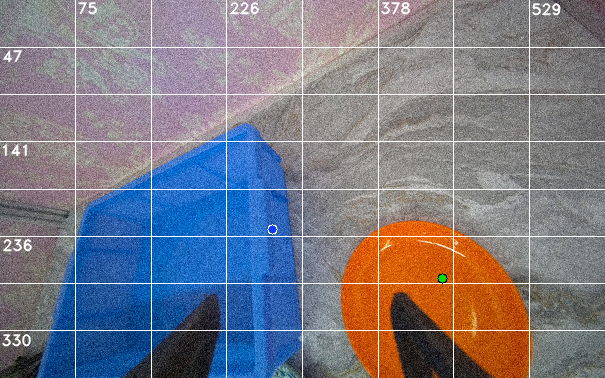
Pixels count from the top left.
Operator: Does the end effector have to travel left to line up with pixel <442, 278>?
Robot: No
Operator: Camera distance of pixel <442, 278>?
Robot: 21.0cm
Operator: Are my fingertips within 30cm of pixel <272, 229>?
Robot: Yes
